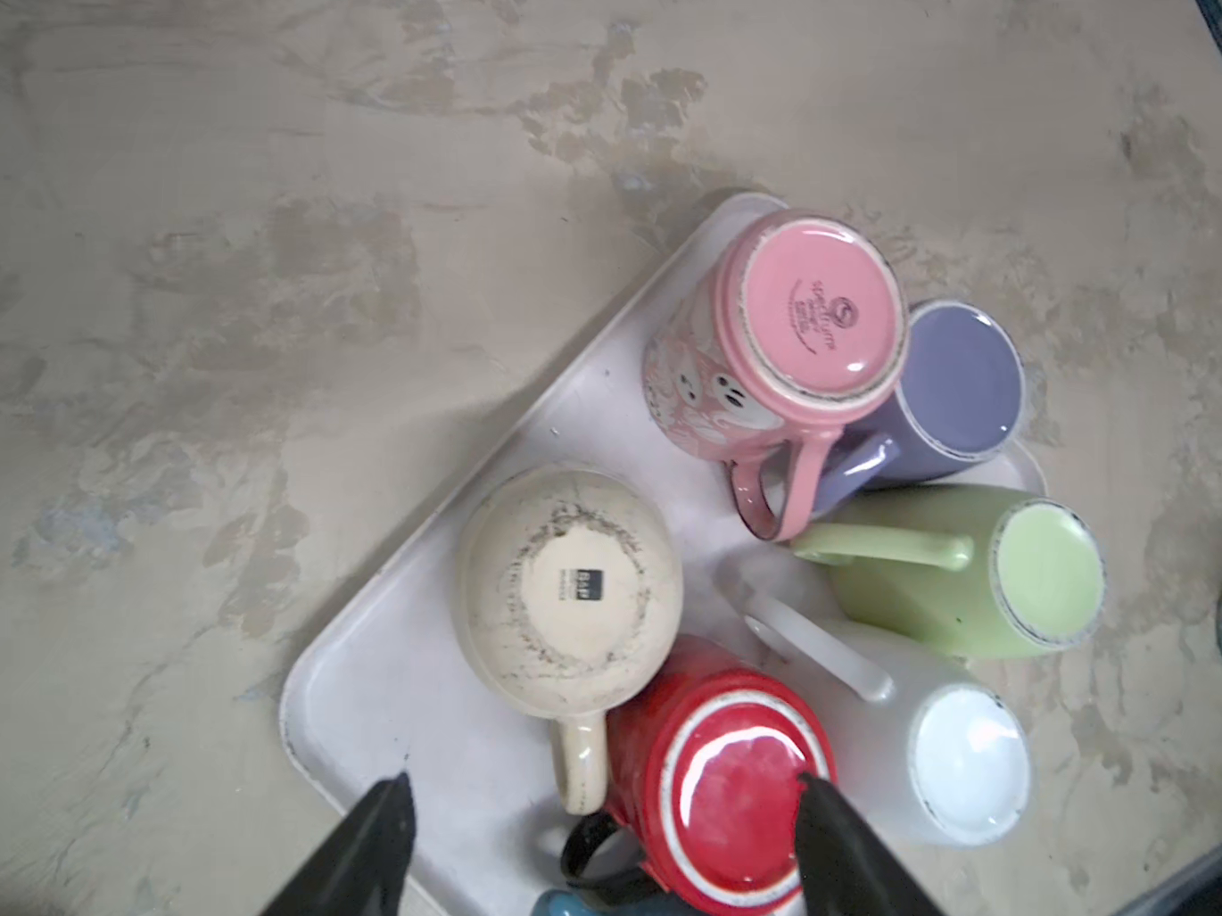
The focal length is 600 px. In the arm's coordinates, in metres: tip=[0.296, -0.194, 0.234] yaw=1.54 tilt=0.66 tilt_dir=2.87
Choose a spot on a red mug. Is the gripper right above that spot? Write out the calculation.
Red mug: pixel (738, 808)
Going straight down, the gripper lands at: (534, 624)
Error right in the picture ≈ 0.078 m
Error up in the picture ≈ -0.067 m
Picture right, in the arm's axes = (cos(yaw), sin(yaw)) = (cos(1.54), sin(1.54)) = (0.031, 1.000)
Picture up, in the arm's axes = (-sin(yaw), cos(yaw)) = (-1.000, 0.031)
Move = error right · picture right + error up · picture up = 0.078 · (0.031, 1.000) + (-0.067) · (-1.000, 0.031) = (0.069, 0.076) m
Goal = tip + move = (0.296, -0.194) + (0.069, 0.076) = (0.365, -0.118) m
Distance to move = √(0.069² + 0.076²) = 0.103 m
Lined up (within 0.02 m)? 0.103 ≥ 0.02, so no
